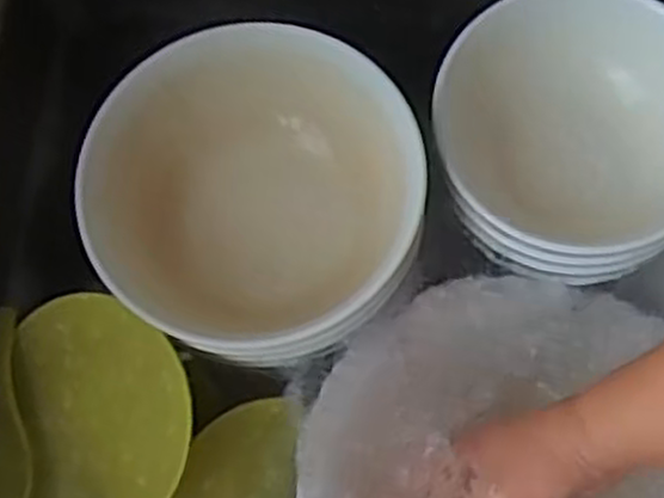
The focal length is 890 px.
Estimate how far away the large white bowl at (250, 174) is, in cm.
55.5
